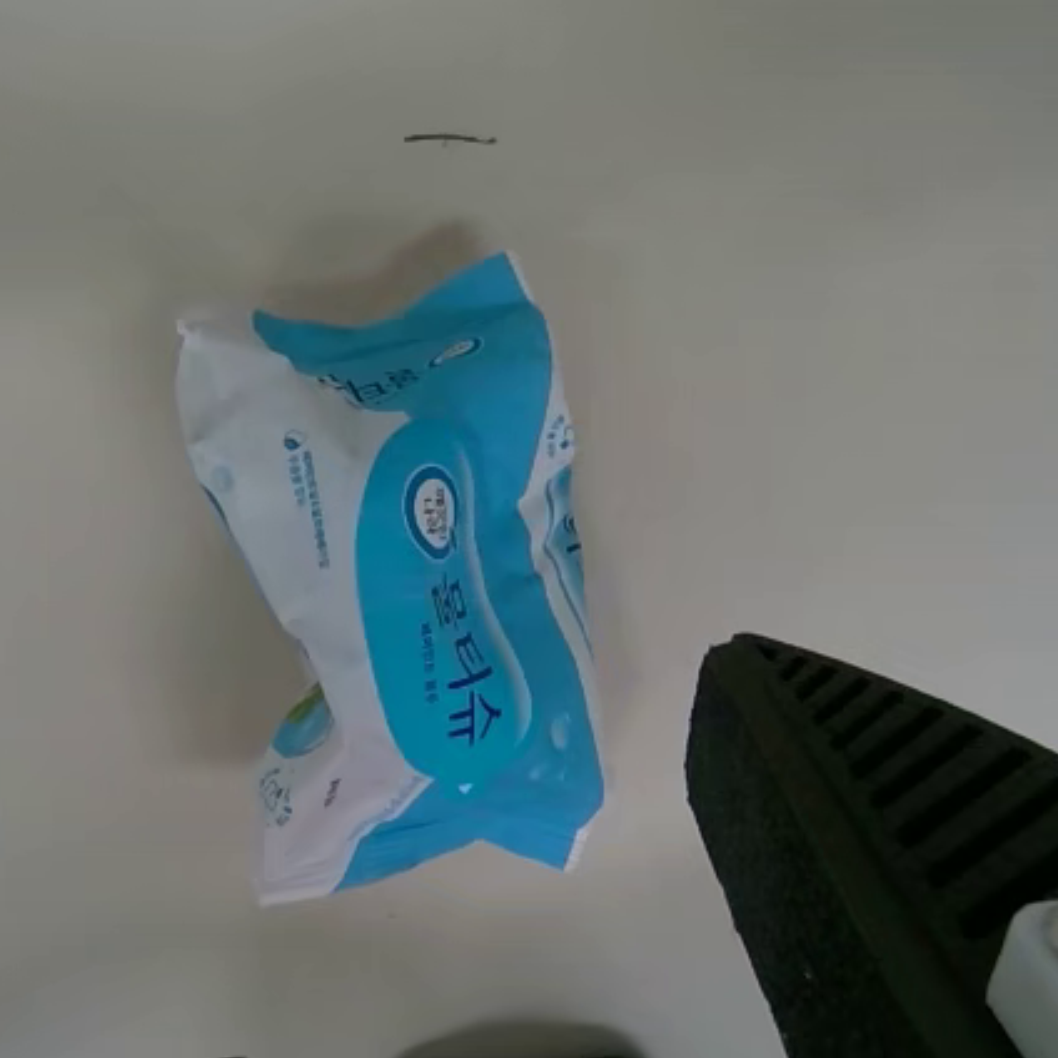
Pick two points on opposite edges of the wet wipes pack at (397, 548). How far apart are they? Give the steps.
Real size ≈ 12.8 cm
Edges: (361, 326), (448, 851)
Size in the image = √((448 - 361)² + (851 - 326)²) = 532 px
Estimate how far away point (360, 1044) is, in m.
0.278
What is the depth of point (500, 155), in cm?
24.0
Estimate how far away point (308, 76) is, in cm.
23.5
